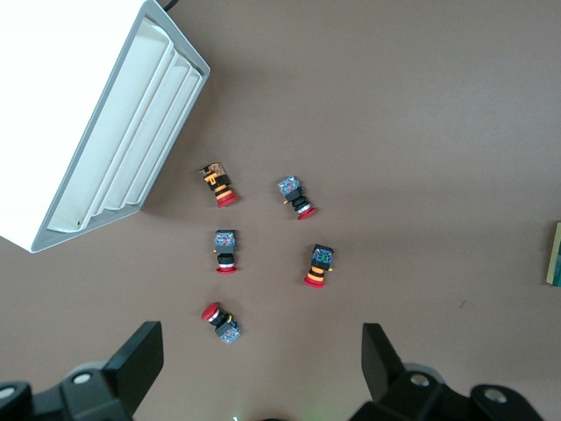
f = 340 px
Has the surface at <384, 43> got more than 30 centimeters of space between it and the camera?
=> yes
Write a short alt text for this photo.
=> Several small parts with red ends lie scattered on a plain surface beside a white container, with black gripper fingers at the bottom edge.
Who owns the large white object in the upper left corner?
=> Can't tell from the photo.
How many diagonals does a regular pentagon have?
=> A regular pentagon has five diagonals.
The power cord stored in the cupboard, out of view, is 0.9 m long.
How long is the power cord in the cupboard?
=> The power cord in the cupboard is 0.9 m long.
How far does the surface at <269, 59> lie from the point of view of this shot (cm)? No need to be exact.
=> 59
Can you tell if the red push buttons at <227, 253> is more than 100 centimeters away from the camera?
=> no
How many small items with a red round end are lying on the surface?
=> There are five of them.
